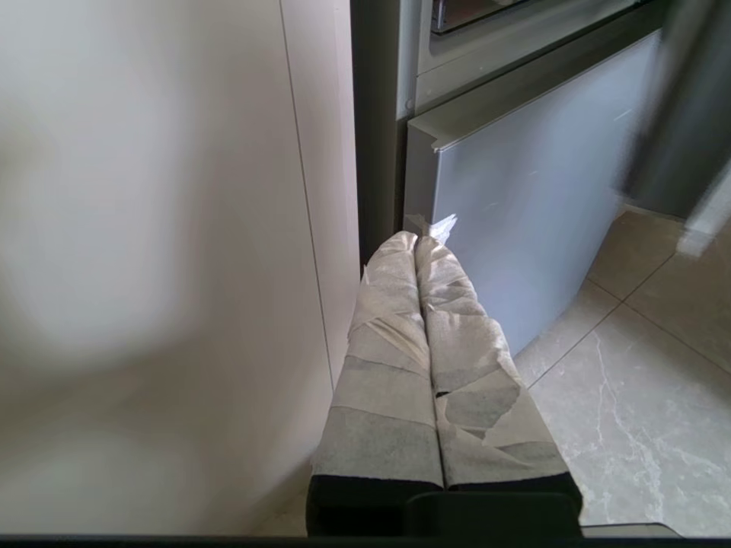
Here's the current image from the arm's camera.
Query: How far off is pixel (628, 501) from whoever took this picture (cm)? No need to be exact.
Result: 102
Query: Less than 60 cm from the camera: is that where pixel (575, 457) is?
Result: Nope.
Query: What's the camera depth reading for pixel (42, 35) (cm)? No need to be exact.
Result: 29
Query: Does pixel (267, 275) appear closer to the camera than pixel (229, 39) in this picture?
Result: Nope.
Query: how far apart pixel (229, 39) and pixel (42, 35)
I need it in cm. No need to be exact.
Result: 12
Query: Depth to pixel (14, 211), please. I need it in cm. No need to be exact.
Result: 33
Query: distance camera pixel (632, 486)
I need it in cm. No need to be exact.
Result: 104
